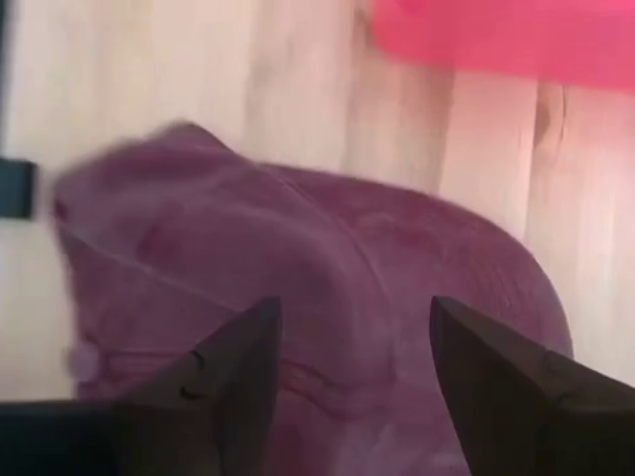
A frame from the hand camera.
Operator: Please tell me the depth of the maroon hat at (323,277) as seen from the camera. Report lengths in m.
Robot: 0.170 m
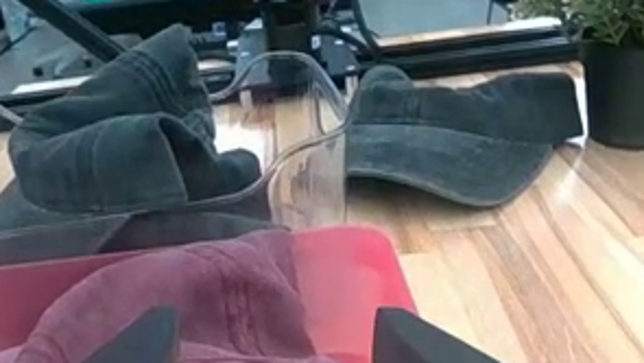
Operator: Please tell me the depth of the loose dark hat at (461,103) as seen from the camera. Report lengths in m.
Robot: 0.540 m
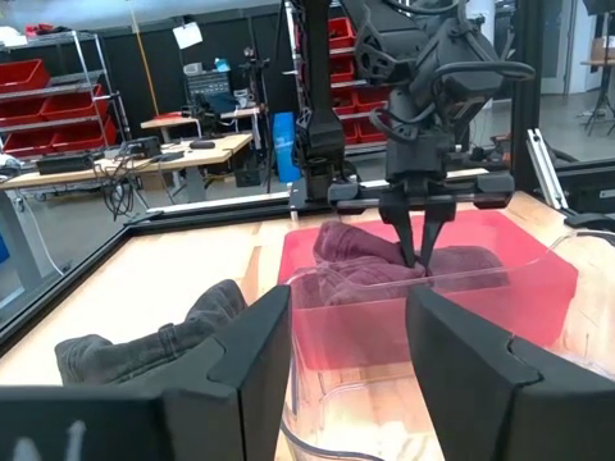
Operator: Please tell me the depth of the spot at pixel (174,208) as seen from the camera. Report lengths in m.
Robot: 0.904 m
